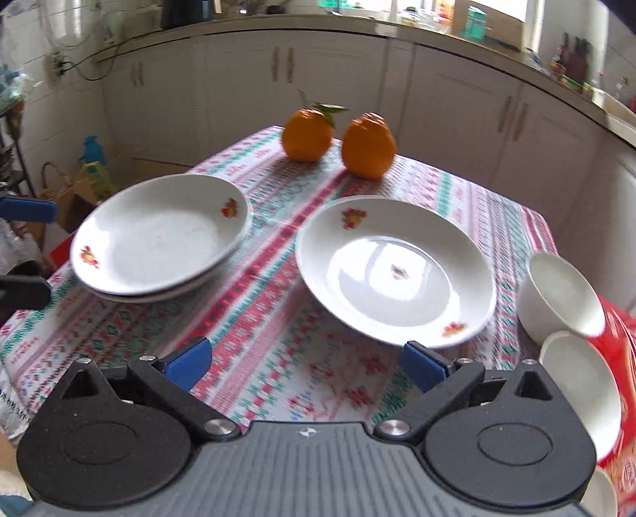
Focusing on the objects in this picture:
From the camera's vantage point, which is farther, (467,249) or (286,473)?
(467,249)

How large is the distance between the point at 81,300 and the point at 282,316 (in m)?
0.19

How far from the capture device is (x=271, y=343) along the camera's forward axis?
21.2 centimetres

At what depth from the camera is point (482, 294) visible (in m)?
0.23

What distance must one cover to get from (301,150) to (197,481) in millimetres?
425

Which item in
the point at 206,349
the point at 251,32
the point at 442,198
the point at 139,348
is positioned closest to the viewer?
the point at 206,349

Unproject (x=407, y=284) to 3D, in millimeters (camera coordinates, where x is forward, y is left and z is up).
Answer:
(262, -91, -10)

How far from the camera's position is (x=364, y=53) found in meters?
0.78

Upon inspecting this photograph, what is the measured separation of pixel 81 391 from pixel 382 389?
0.593 feet

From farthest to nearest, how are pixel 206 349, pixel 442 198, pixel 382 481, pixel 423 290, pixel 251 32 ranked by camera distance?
1. pixel 251 32
2. pixel 442 198
3. pixel 423 290
4. pixel 206 349
5. pixel 382 481

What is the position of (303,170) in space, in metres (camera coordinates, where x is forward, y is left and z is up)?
(0.413, 0.007, 0.150)

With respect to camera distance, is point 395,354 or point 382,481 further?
point 395,354

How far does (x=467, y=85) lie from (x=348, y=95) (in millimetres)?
421

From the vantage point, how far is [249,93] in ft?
3.34

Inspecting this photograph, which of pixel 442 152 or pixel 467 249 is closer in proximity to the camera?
pixel 467 249

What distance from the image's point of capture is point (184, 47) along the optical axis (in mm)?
927

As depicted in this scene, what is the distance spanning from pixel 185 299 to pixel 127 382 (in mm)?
164

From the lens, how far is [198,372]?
115 mm

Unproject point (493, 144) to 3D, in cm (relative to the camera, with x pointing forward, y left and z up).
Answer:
(80.4, -63.9, 44.3)

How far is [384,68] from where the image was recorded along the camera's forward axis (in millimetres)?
789

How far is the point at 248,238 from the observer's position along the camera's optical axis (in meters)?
0.29

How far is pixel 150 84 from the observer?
1104 millimetres

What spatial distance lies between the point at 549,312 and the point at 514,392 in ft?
0.61
